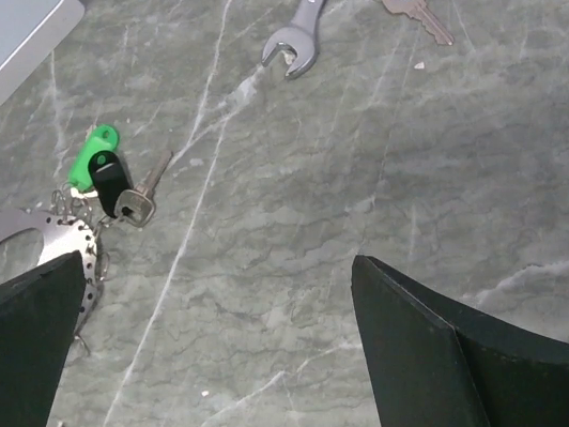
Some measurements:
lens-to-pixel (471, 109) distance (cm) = 25.6
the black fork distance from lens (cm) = not in this picture
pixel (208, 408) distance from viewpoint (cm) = 25.4
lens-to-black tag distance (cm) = 29.3
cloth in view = no
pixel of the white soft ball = no white soft ball in view
